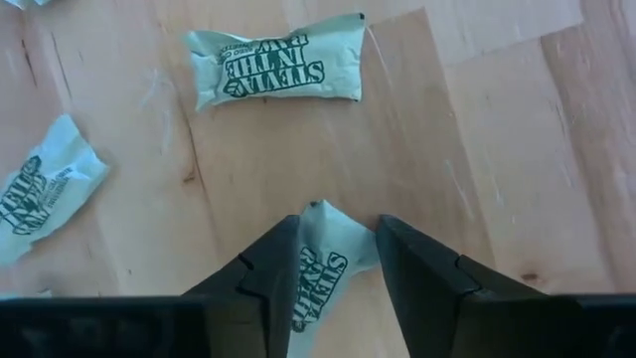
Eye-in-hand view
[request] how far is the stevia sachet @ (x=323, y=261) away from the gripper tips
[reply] Something like 0.013 metres.
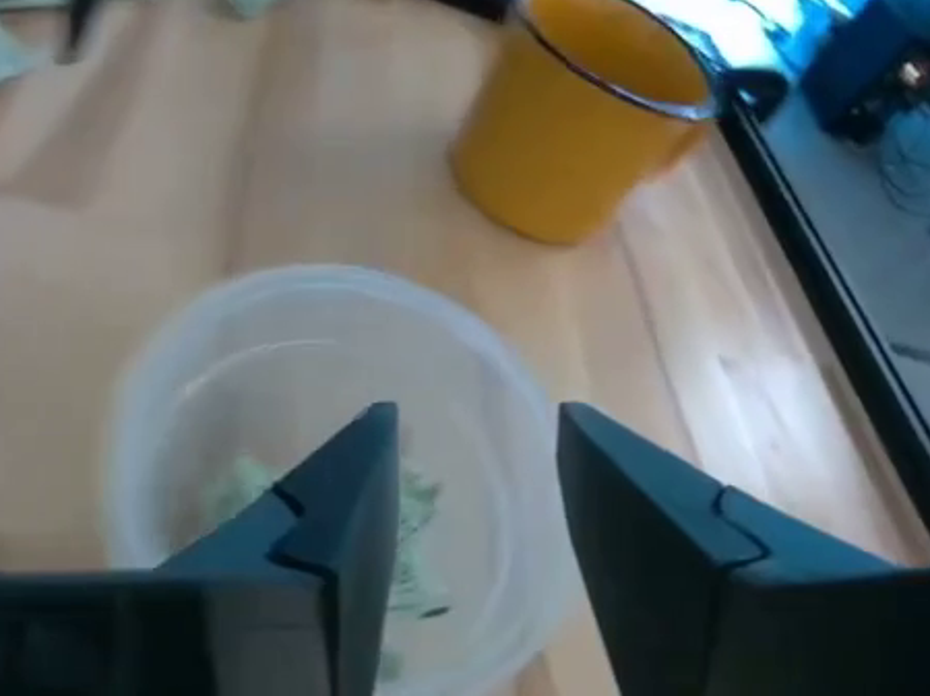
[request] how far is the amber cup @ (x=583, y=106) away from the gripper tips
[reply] Something like 0.220 metres.
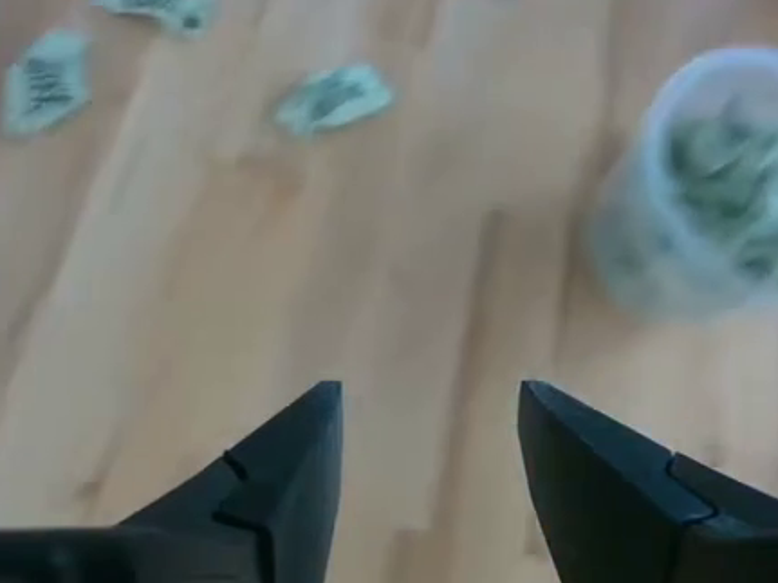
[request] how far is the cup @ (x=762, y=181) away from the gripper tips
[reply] Something like 0.179 metres.
